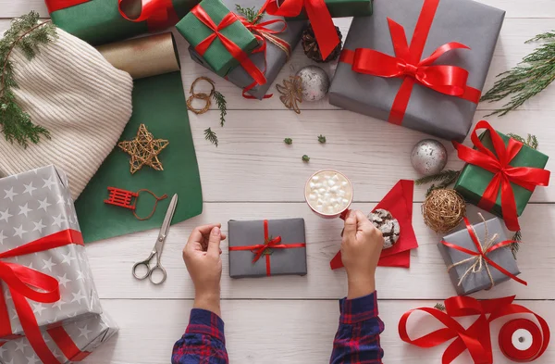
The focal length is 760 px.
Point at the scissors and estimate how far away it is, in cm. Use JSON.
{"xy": [157, 248], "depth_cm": 138.4}
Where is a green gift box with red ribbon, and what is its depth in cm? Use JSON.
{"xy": [500, 173], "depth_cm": 131.3}
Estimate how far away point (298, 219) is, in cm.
136.5
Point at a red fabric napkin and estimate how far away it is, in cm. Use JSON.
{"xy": [405, 223], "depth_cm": 138.5}
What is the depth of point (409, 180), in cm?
139.6
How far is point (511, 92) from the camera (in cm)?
139.1
